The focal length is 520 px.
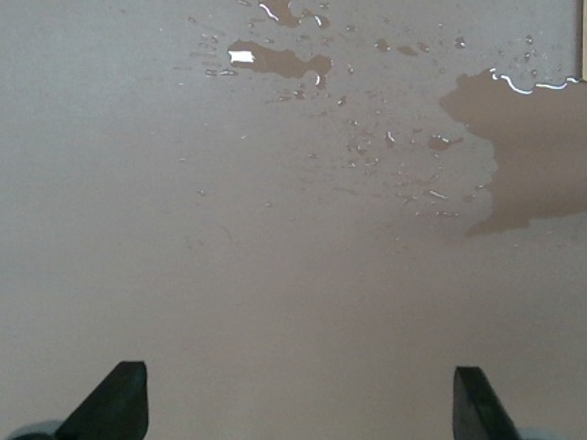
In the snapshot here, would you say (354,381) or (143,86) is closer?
(143,86)

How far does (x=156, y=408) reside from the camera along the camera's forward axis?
2.324 feet

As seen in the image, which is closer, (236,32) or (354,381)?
(236,32)

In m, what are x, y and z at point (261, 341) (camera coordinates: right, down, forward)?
(-0.039, 0.154, 0.678)

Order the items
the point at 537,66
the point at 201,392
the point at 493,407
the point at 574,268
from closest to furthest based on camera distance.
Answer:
1. the point at 493,407
2. the point at 537,66
3. the point at 574,268
4. the point at 201,392

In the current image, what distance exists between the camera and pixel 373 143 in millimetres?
609

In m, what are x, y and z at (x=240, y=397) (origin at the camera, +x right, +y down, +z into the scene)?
(-0.068, 0.232, 0.699)

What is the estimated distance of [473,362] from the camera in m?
0.675

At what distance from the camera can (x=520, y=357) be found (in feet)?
2.199

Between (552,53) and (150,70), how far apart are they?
0.463m

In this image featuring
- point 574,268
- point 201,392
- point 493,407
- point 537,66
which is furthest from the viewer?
point 201,392

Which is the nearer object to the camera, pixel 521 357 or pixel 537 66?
pixel 537 66

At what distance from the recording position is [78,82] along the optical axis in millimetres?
606

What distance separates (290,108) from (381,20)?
143 millimetres

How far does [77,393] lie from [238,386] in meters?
0.210

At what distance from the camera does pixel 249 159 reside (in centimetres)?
62.1

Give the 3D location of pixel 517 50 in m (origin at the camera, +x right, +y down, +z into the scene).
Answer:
(0.259, -0.196, 0.574)

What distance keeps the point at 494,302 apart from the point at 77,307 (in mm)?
526

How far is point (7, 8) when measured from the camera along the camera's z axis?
23.20 inches

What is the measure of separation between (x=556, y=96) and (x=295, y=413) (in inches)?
20.43

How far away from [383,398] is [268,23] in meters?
0.494

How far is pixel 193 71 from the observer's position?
0.598 meters

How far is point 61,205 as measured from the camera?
644 mm
